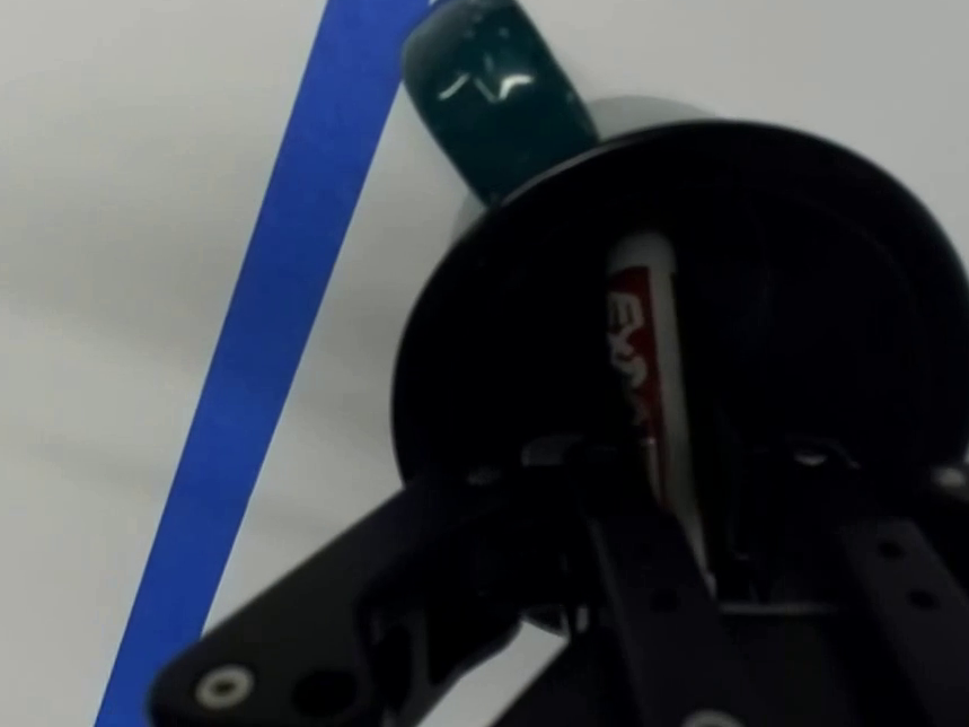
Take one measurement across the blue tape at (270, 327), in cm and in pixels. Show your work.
Actual span: about 2.4 cm
Opposite edges: (227, 309), (308, 337)
Span in pixels = sqrt((308 - 227)^2 + (337 - 309)^2) = 86 px
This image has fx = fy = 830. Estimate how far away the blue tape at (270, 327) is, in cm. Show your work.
Distance from the camera = focal length * actual span / span in pixels = 830 * 2.4 / 86 = 23.2 cm
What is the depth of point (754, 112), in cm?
21.4
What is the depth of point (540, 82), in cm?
14.2
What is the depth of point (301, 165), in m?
0.220
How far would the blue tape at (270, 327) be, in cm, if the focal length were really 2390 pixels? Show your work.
Distance from the camera = focal length * actual span / span in pixels = 2390 * 2.4 / 86 = 66.7 cm
